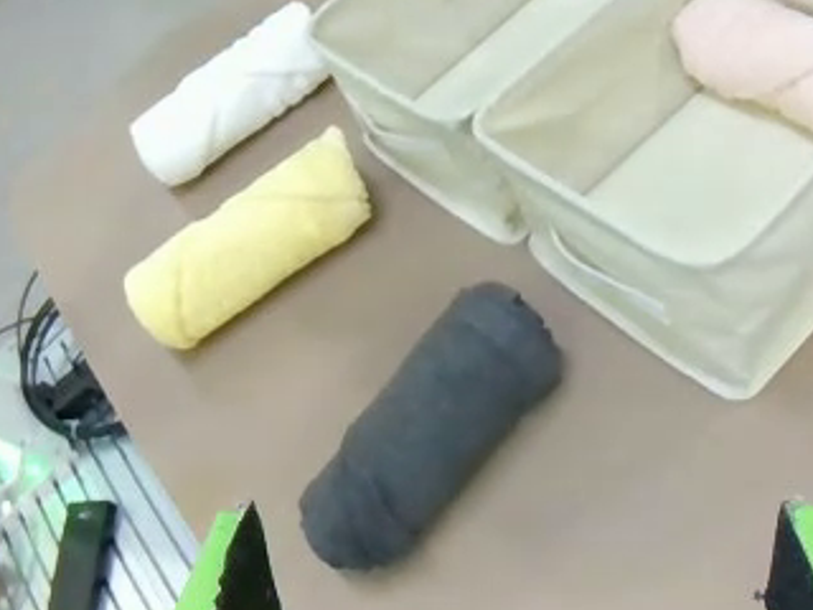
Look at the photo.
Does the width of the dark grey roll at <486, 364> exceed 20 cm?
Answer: nope
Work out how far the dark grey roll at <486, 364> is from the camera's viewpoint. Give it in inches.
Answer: 22.8 in
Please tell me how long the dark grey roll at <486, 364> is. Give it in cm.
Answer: 20.7 cm
